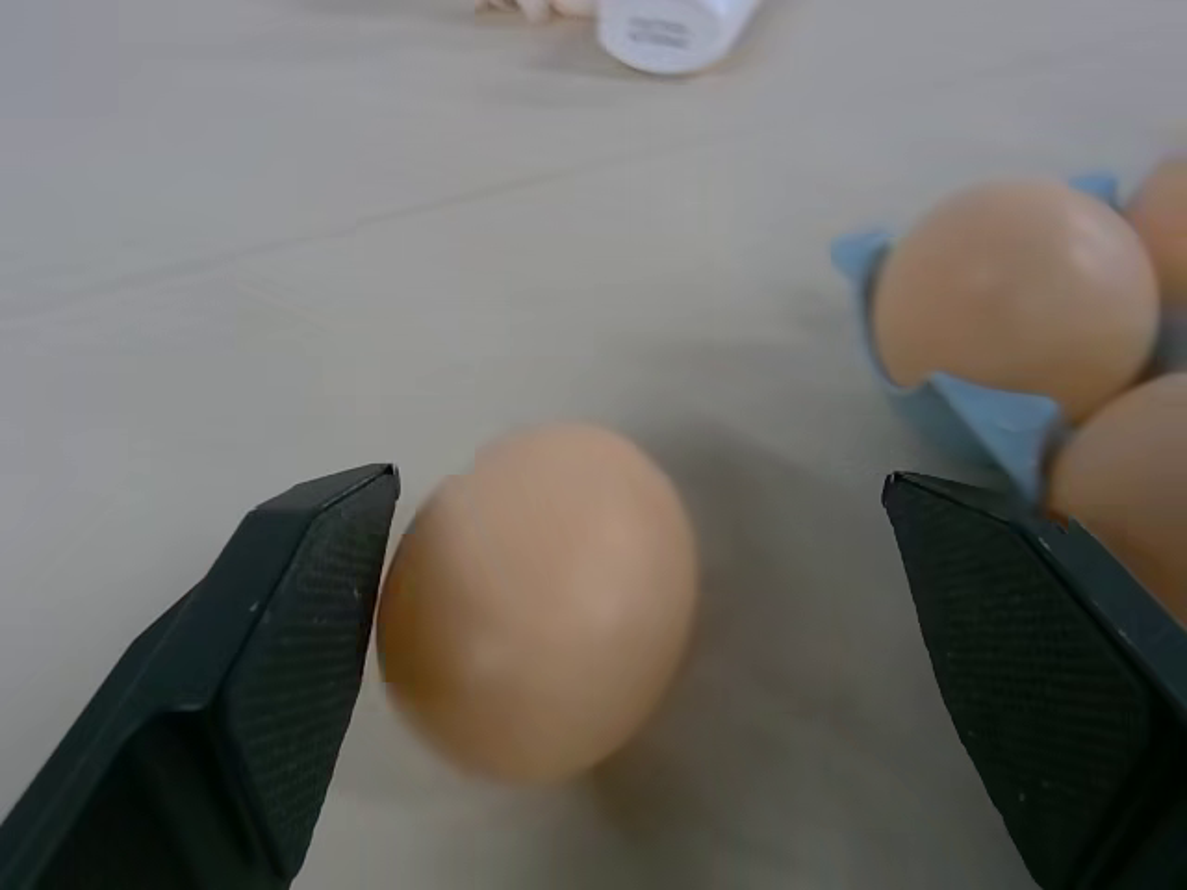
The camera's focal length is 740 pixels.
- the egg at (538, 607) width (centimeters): 4.4
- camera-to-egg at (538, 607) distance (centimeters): 8.2
